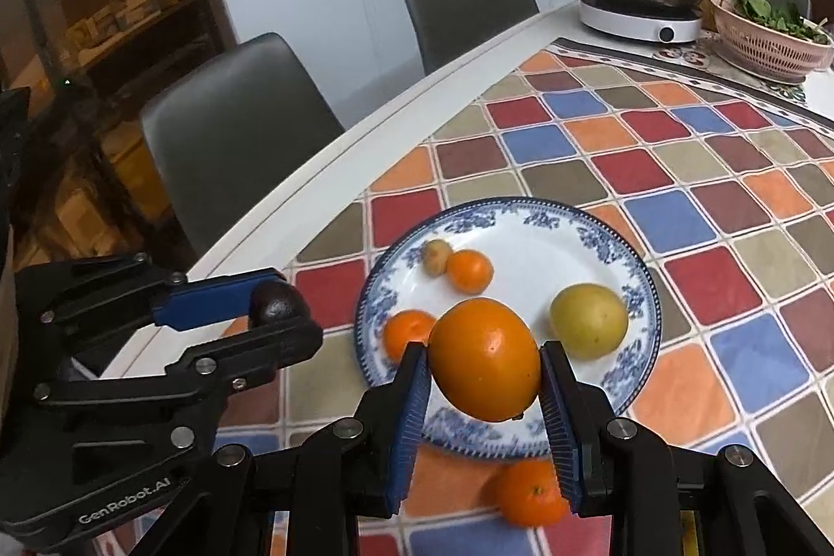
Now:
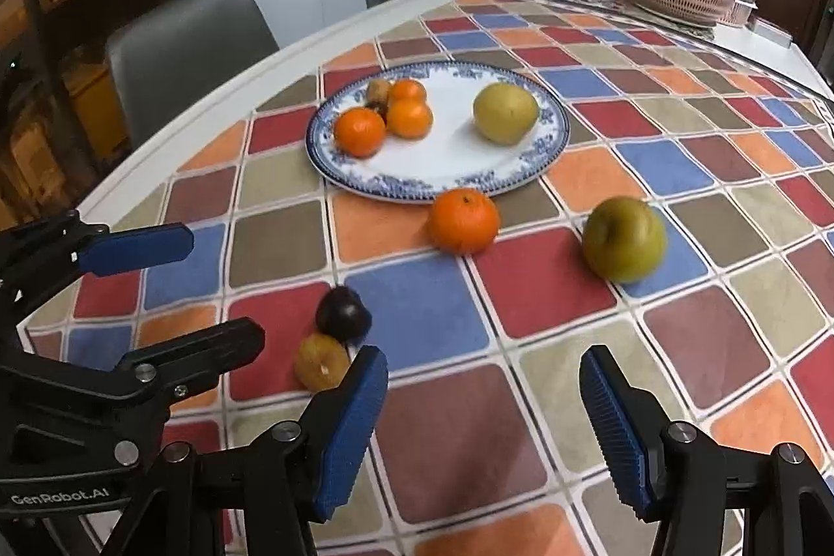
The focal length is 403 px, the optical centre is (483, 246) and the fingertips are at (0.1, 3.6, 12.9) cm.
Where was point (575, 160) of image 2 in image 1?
[665, 369]
